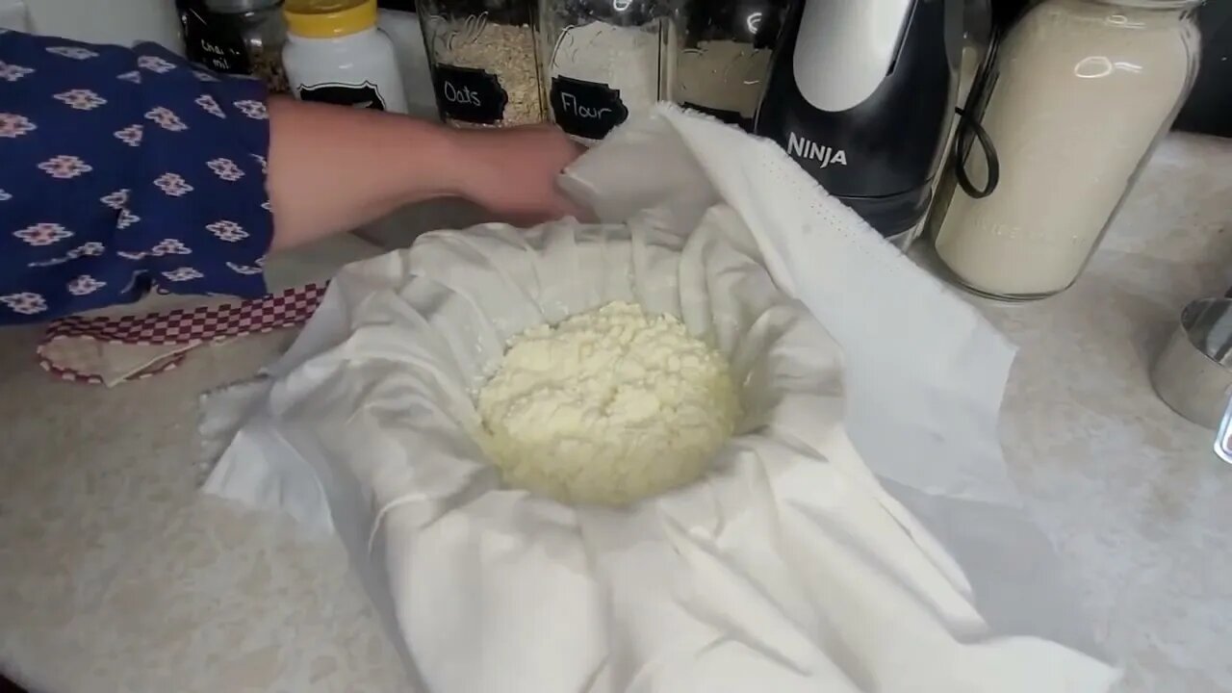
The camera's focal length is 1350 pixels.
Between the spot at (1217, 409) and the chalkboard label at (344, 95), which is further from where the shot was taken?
The chalkboard label at (344, 95).
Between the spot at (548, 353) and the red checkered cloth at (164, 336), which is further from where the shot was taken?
The red checkered cloth at (164, 336).
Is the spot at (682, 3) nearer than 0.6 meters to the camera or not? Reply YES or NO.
NO.
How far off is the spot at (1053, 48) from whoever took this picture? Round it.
92 centimeters.
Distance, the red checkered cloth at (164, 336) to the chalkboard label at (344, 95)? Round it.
25 centimeters.
